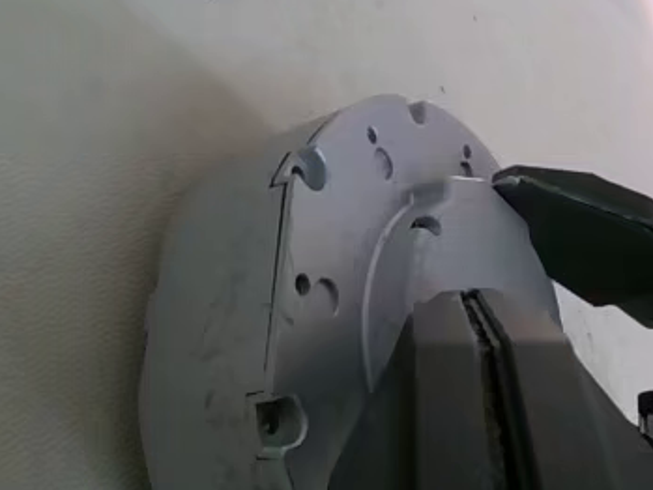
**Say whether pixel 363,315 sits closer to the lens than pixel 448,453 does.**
Nope.

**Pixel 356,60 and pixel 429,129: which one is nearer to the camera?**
pixel 429,129

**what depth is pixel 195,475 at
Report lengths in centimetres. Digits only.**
9.9

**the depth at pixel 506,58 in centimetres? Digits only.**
29.2

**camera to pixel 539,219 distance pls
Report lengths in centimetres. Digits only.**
14.3

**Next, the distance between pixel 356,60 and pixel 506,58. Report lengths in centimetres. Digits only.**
11.8

